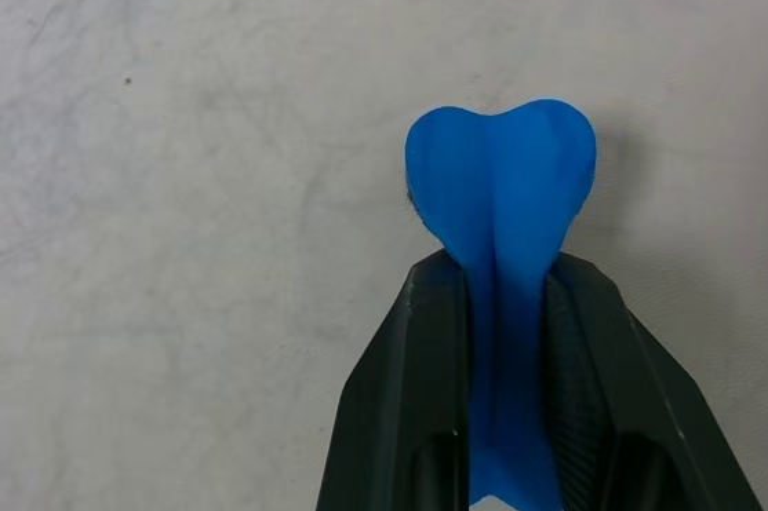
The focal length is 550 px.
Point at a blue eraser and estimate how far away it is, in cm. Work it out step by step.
Pixel: (498, 182)
Endpoints: (501, 115), (501, 499)
Span in the image = 499 - 115 = 384 px
Real span ≈ 6.3 cm
Depth = focal length × real span / span in the image = 550 × 6.3 / 384 = 9.0 cm
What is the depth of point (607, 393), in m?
0.06
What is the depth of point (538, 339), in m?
0.08
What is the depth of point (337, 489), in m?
0.06
